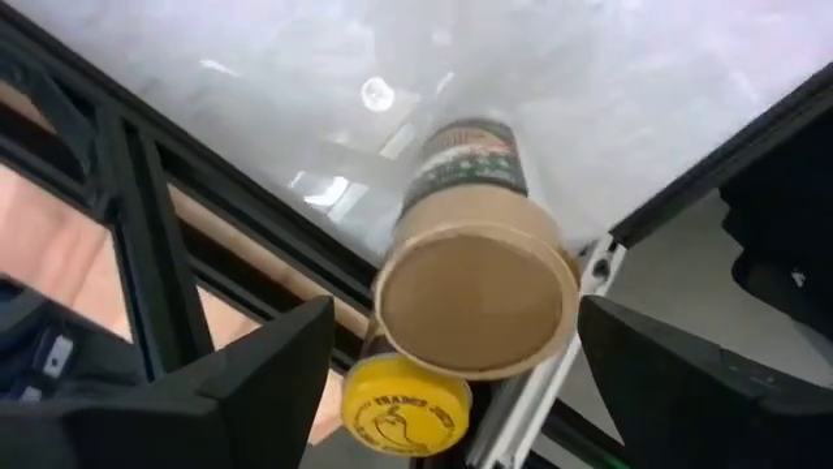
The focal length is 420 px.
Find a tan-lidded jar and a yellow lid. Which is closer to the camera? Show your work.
Tan-lidded jar: pixel (478, 285), depth: about 12.3 cm
Yellow lid: pixel (406, 404), depth: about 14.7 cm
Comparison: 12.3 < 14.7
Answer: tan-lidded jar
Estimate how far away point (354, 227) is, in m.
0.250
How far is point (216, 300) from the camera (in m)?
0.289
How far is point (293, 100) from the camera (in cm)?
21.1
